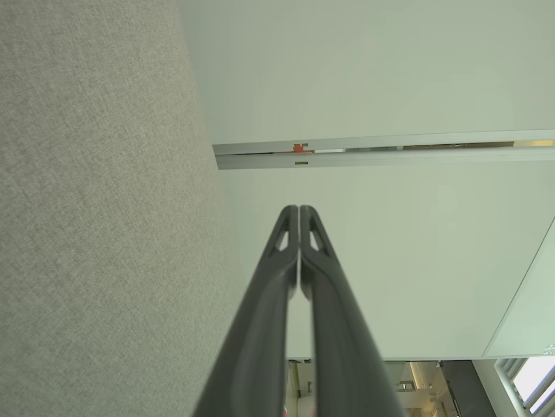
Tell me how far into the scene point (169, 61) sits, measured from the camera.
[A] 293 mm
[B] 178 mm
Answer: A
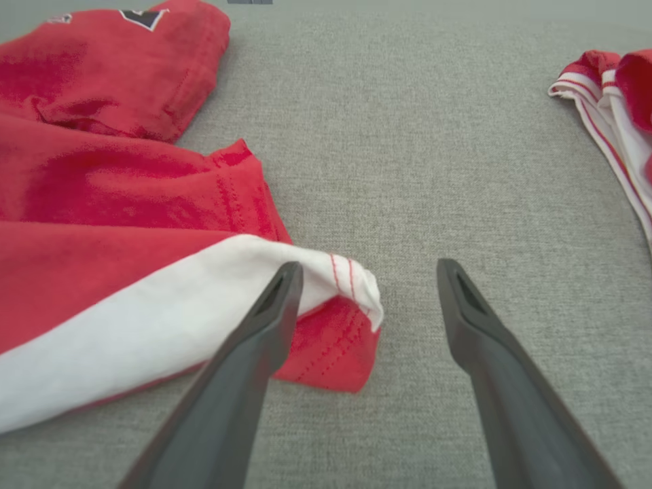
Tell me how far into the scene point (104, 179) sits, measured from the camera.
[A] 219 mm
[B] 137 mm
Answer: B
